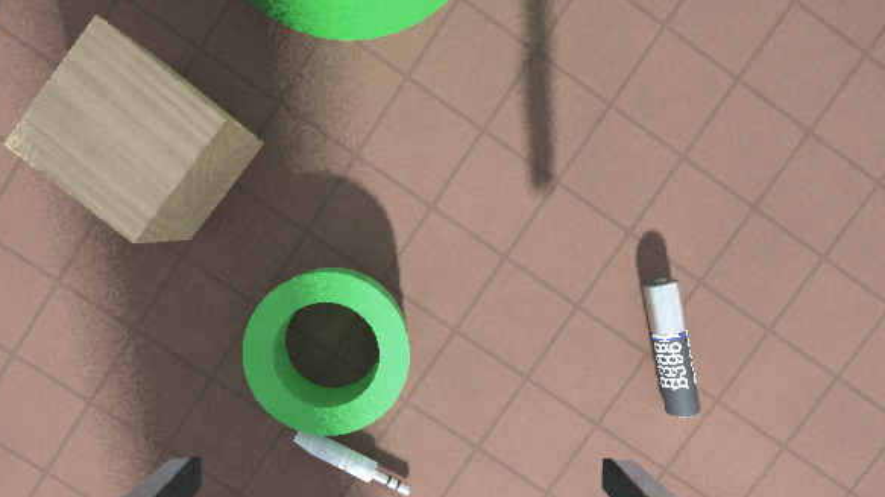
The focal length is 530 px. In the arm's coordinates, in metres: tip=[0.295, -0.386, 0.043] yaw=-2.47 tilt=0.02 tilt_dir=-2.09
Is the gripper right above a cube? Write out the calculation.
Cube: at (132, 139)
Going straight down, the gripper lands at: (399, 408)
Offset right in the image ≈ -0.066 m
Offset up in the image ≈ 0.084 m
Image right, in the arm's axes = (cos(yaw), sin(yaw)) = (cos(-2.47), sin(-2.47)) = (-0.783, -0.622)
Image up, in the arm's axes = (-sin(yaw), cos(yaw)) = (0.622, -0.783)
Move = offset right × image right + offset up × image up = -0.066 × (-0.783, -0.622) + 0.084 × (0.622, -0.783) = (0.104, -0.025) m
Target = tip + move = (0.295, -0.386) + (0.104, -0.025) = (0.399, -0.411) m
Distance to move = √(0.104² + (-0.025)²) = 0.107 m
Lined up (within 0.02 m)? 0.107 ≥ 0.02, so no
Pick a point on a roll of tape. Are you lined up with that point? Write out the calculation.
Roll of tape: at (305, 395)
Going straight down, the gripper lands at: (399, 408)
Offset right in the image ≈ -0.030 m
Offset up in the image ≈ 0.009 m
Image right, in the arm's axes = (cos(yaw), sin(yaw)) = (cos(-2.47), sin(-2.47)) = (-0.783, -0.622)
Image up, in the arm's axes = (-sin(yaw), cos(yaw)) = (0.622, -0.783)
Move = offset right × image right + offset up × image up = -0.030 × (-0.783, -0.622) + 0.009 × (0.622, -0.783) = (0.029, 0.012) m
Target = tip + move = (0.295, -0.386) + (0.029, 0.012) = (0.324, -0.374) m
Distance to move = √(0.029² + 0.012²) = 0.031 m
Lined up (within 0.02 m)? 0.031 ≥ 0.02, so no
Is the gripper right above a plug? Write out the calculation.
Plug: at (348, 461)
Going straight down, the gripper lands at: (399, 408)
Offset right in the image ≈ -0.017 m
Offset up in the image ≈ -0.015 m
Image right, in the arm's axes = (cos(yaw), sin(yaw)) = (cos(-2.47), sin(-2.47)) = (-0.783, -0.622)
Image up, in the arm's axes = (-sin(yaw), cos(yaw)) = (0.622, -0.783)
Move = offset right × image right + offset up × image up = -0.017 × (-0.783, -0.622) + (-0.015) × (0.622, -0.783) = (0.004, 0.022) m
Target = tip + move = (0.295, -0.386) + (0.004, 0.022) = (0.299, -0.364) m
Distance to move = √(0.004² + 0.022²) = 0.022 m
Lined up (within 0.02 m)? 0.022 ≥ 0.02, so no
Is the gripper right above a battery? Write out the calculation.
Battery: at (671, 347)
Going straight down, the gripper lands at: (399, 408)
Offset right in the image ≈ 0.086 m
Offset up in the image ≈ 0.023 m
Image right, in the arm's axes = (cos(yaw), sin(yaw)) = (cos(-2.47), sin(-2.47)) = (-0.783, -0.622)
Image up, in the arm's axes = (-sin(yaw), cos(yaw)) = (0.622, -0.783)
Move = offset right × image right + offset up × image up = 0.086 × (-0.783, -0.622) + 0.023 × (0.622, -0.783) = (-0.053, -0.072) m
Target = tip + move = (0.295, -0.386) + (-0.053, -0.072) = (0.242, -0.458) m
Distance to move = √((-0.053)² + (-0.072)²) = 0.089 m
Lined up (within 0.02 m)? 0.089 ≥ 0.02, so no
